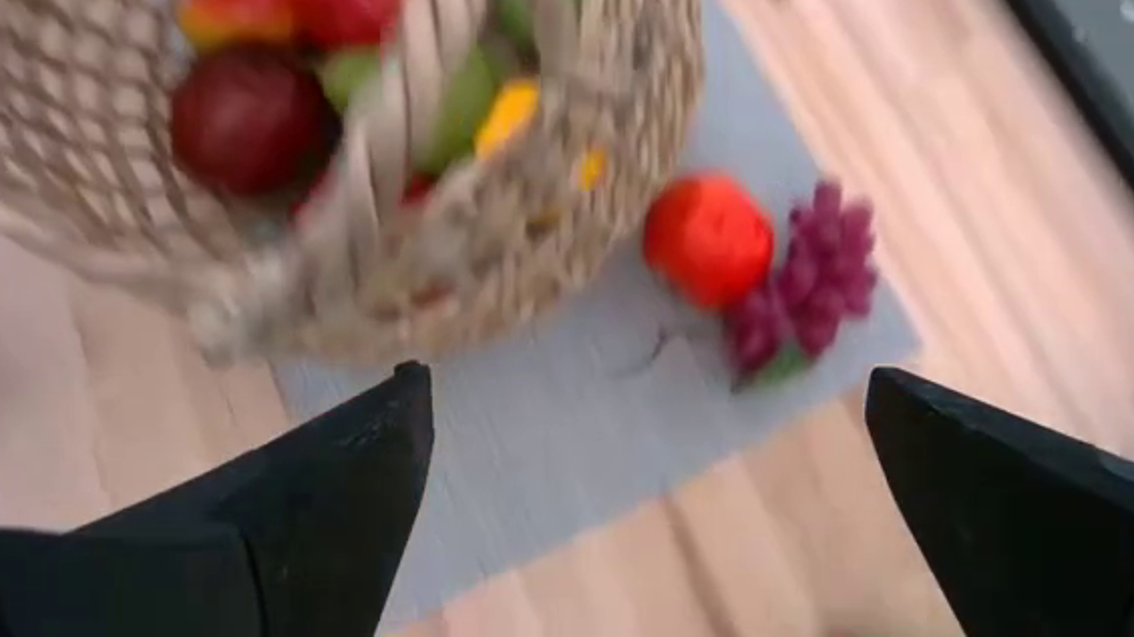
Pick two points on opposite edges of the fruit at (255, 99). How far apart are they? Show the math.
True span ≈ 8.0 cm
Opposite edges: (255, 45), (255, 193)
Span in pixels = 193 − 45 = 148 px
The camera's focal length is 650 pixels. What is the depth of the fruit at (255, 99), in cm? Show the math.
Depth = focal length × true span / span in pixels = 650 × 8.0 / 148 = 35.1 cm
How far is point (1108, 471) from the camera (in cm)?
6.9
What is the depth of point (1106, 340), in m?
0.42
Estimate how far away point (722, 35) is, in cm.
46.3
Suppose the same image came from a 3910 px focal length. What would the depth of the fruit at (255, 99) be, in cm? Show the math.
Depth = focal length × true span / span in pixels = 3910 × 8.0 / 148 = 211.4 cm
